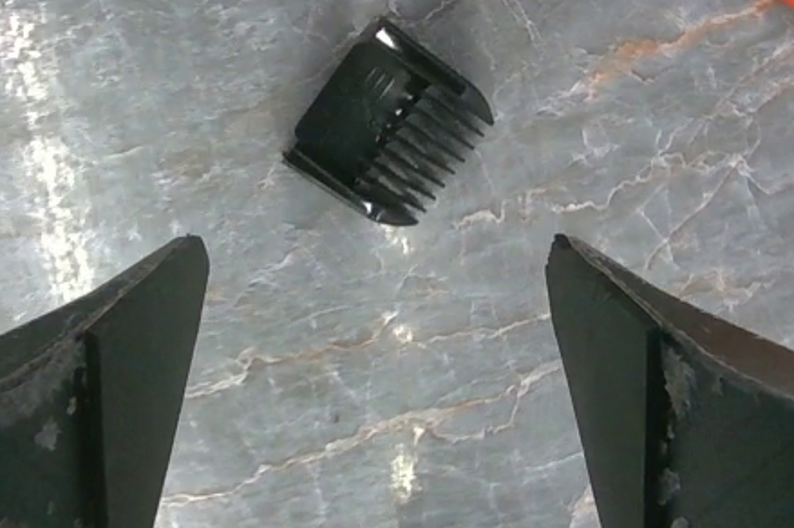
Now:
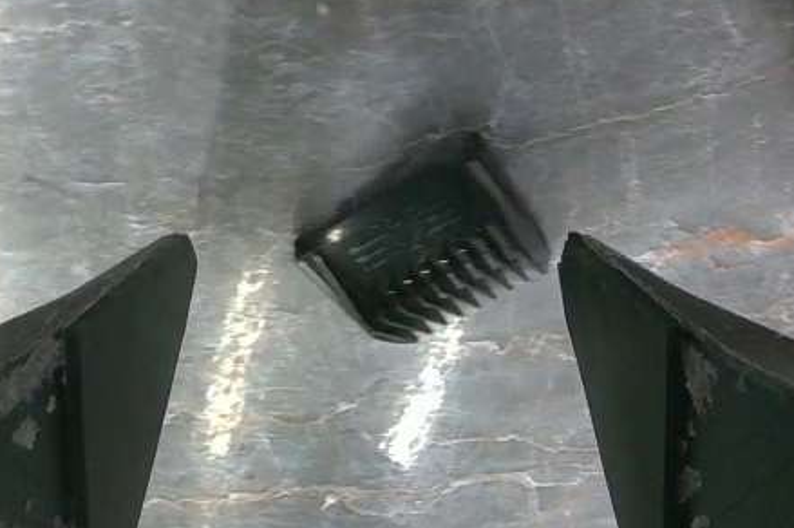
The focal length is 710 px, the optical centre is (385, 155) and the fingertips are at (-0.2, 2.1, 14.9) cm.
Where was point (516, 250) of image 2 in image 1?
[461, 107]
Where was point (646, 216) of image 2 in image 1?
[555, 50]
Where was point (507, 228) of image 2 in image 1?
[443, 89]
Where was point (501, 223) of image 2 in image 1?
[436, 85]
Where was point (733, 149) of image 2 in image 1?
out of view
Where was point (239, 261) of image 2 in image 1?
[249, 191]
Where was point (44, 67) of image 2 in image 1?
[64, 68]
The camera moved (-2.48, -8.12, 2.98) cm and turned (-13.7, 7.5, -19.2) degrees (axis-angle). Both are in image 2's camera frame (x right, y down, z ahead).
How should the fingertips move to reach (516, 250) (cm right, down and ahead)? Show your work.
Match in image 1: (461, 107)
Lens distortion: small
Without the rotation = (461, 107) rotated by (13.7, -7.5, 19.2) degrees = (411, -52)
Disparity in y = -52 - 250 = -302 px
Pixels from centre = -52 - 155 = -207 px
Depth = (focal length * move down - pixels from centre * move ahead) / disparity = (710 * (-8.12) - (-207) * 2.98) / (-302) = (-5765.2 - (-616.86)) / (-302) = -5148.34 / (-302) = 17.0 cm
Right of the camera = (x - centre x) * depth / focal length = (516 - 385) * 17.0 / 710 = 3.1 cm
Down from the camera = (y - centre y) * depth / focal length = (250 - 155) * 17.0 / 710 = 2.3 cm
From the fingertips = (right, down, depth) - fingertips = (3.1, 2.3, 17.0) - (-0.2, 2.1, 14.9) = (3.3, 0.2, 2.1) cm
Between the fingers? no
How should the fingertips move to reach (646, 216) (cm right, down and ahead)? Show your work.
Match in image 1: (555, 50)
Lens distortion: small
Without the rotation = (555, 50) rotated by (13.7, -7.5, 19.2) degrees = (522, -75)
Disparity in y = -75 - 216 = -291 px
Pixels from centre = -75 - 155 = -230 px
Depth = (focal length * move down - pixels from centre * move ahead) / disparity = (710 * (-8.12) - (-230) * 2.98) / (-291) = (-5765.2 - (-685.4)) / (-291) = -5079.8 / (-291) = 17.5 cm
Right of the camera = (x - centre x) * depth / focal length = (646 - 385) * 17.5 / 710 = 6.4 cm
Down from the camera = (y - centre y) * depth / focal length = (216 - 155) * 17.5 / 710 = 1.5 cm
From the fingertips = (right, down, depth) - fingertips = (6.4, 1.5, 17.5) - (-0.2, 2.1, 14.9) = (6.6, -0.6, 2.6) cm
Between the fingers? no
